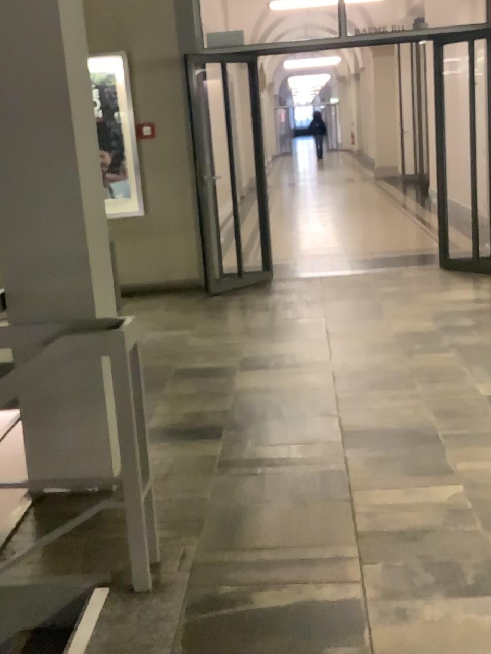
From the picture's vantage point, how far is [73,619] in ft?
9.74

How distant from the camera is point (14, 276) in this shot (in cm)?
347

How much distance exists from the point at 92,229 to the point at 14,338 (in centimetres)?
79

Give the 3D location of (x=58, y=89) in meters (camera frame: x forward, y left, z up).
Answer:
(3.31, 0.76, 0.96)

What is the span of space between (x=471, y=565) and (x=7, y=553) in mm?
1692

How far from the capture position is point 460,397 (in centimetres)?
439

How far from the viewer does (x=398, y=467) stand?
3617 mm

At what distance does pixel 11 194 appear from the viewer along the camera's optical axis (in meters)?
3.39

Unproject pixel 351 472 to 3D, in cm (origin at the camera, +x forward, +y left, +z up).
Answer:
(362, -45, -62)

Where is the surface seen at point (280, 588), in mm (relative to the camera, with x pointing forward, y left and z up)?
(2794, -115, -855)

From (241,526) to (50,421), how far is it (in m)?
0.94

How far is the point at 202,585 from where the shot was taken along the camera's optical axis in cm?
286

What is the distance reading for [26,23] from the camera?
3.22 meters

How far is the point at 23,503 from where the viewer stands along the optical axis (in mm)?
3466

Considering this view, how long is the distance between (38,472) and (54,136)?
141cm

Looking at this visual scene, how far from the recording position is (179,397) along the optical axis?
468 centimetres
